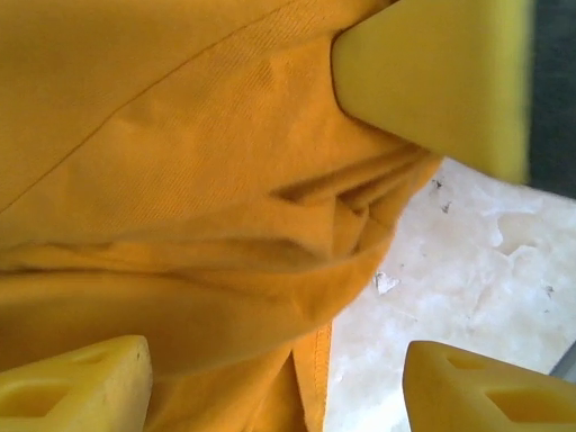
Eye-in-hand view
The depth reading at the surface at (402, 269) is 260 mm.
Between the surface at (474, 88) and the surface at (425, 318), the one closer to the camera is the surface at (474, 88).
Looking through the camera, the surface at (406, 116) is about 75 mm away.
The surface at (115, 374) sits 76 mm from the camera.
